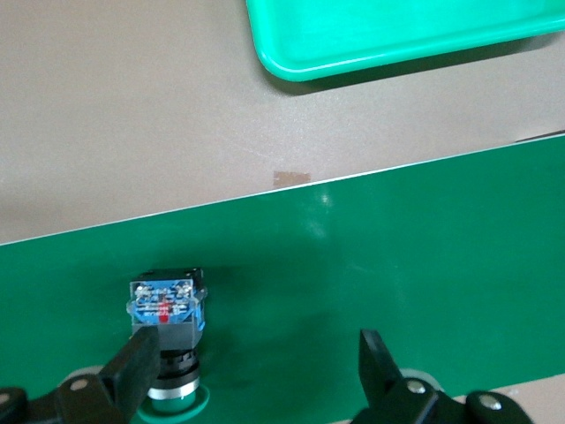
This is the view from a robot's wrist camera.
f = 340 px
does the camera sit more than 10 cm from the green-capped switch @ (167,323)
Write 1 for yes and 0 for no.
1
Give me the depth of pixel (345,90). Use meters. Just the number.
0.270
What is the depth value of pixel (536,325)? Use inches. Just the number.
8.3
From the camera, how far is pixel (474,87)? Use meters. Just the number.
0.272
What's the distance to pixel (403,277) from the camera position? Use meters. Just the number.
0.208
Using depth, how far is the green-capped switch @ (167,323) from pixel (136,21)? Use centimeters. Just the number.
23.0
